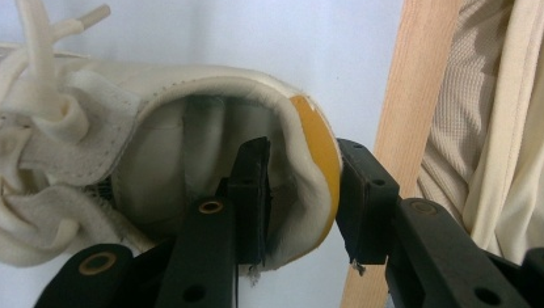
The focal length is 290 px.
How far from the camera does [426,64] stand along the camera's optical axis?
0.157m

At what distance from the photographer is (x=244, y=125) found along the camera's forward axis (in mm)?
115

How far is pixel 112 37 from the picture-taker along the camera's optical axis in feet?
0.387

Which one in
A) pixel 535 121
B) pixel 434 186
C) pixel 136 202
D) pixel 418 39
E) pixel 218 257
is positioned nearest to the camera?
pixel 218 257

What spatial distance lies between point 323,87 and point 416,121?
6.9cm

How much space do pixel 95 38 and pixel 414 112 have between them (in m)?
0.164

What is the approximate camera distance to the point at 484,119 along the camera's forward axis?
0.203 metres

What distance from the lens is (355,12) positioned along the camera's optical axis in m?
0.126

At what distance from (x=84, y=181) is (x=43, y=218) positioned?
18mm

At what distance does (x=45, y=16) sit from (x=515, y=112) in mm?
256

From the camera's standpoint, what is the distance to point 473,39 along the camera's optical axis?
0.205 metres

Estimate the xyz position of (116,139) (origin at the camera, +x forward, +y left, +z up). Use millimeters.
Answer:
(67, 37, 3)

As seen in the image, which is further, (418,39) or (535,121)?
(535,121)

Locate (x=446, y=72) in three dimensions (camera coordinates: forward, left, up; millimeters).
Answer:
(203, -126, 59)

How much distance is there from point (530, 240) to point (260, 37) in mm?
253

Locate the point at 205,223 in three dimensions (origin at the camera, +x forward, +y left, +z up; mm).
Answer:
(67, 16, -16)

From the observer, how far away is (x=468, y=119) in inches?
8.13

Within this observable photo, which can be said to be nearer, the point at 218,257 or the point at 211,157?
the point at 218,257

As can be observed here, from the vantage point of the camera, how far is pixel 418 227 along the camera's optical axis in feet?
0.208

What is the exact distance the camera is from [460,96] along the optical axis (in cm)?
20.3

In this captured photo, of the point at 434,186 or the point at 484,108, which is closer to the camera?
the point at 484,108

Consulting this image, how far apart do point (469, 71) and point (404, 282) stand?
0.636 feet

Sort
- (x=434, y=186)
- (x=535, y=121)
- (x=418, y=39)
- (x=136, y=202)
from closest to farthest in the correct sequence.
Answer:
1. (x=136, y=202)
2. (x=418, y=39)
3. (x=535, y=121)
4. (x=434, y=186)
